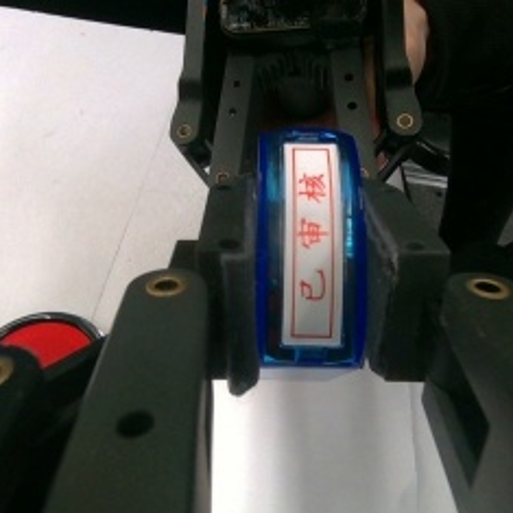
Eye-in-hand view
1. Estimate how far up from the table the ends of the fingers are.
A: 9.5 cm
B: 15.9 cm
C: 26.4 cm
B
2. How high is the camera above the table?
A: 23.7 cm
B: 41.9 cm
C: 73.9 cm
A
